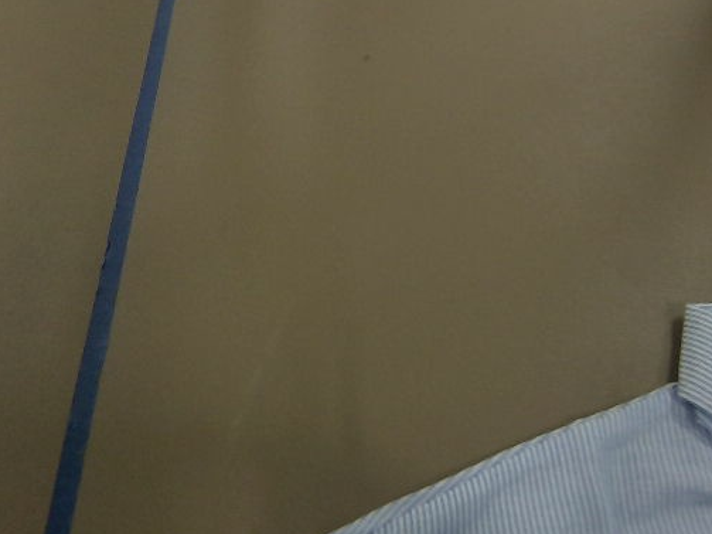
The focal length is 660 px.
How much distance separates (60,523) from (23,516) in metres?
0.01

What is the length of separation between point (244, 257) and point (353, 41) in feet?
0.49

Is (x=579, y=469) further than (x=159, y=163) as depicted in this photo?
No

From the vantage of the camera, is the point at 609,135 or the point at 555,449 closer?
the point at 555,449

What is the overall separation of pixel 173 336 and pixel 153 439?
0.149ft

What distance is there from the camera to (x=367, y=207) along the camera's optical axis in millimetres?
323

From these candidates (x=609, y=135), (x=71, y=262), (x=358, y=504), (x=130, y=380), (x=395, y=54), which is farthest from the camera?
(x=395, y=54)

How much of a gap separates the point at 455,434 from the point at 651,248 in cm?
13.0

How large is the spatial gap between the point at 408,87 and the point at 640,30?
140 mm

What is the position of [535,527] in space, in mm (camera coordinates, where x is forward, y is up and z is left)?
(251, -100, -69)

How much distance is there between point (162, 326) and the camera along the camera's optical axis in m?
0.30

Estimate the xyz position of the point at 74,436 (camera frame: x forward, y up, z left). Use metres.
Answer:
(0.277, -0.070, 0.117)

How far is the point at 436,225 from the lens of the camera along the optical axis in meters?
0.32

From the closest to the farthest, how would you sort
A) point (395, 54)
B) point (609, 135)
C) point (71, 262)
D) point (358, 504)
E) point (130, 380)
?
point (358, 504) → point (130, 380) → point (71, 262) → point (609, 135) → point (395, 54)

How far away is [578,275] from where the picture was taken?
301 millimetres

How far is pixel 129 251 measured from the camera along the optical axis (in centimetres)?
31.8

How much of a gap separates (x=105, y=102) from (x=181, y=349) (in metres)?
0.16

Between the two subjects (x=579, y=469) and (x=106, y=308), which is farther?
(x=106, y=308)

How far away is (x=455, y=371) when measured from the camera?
28.2 centimetres

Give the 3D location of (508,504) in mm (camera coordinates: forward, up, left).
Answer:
(256, -93, -60)

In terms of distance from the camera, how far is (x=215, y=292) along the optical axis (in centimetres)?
30.4

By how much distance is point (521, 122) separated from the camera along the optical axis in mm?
343

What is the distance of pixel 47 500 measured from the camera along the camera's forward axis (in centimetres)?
26.6
